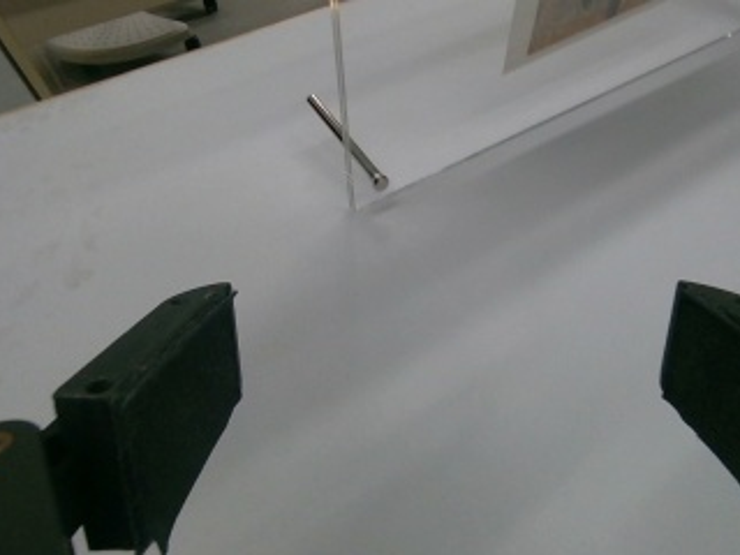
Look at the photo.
- In this picture, how far from the camera is the surface at (181,202), in centimeters? Reply in plain English.
- Seen from the camera, the surface at (181,202) lies at a depth of 25.6cm.
- From the camera's point of view, which is nearer: the surface at (715,366) or the surface at (447,385)? Reply in plain English.
- The surface at (715,366) and the surface at (447,385) differ in depth, and the closer of them is the surface at (715,366).
- Which would the camera see as farther away: the surface at (523,320) or the surface at (345,58)? Reply in plain English.
- Between the surface at (523,320) and the surface at (345,58), the greater distance from the camera belongs to the surface at (345,58).
- How far away does the surface at (410,410) sit from the point where this was shot, in centimeters? Reply in plain English.
- Looking through the camera, the surface at (410,410) is about 17.1cm away.
- Quick one: depth of the surface at (727,45), in centimeters? Reply in plain English.
- The z-distance from the camera to the surface at (727,45) is 30.3cm.
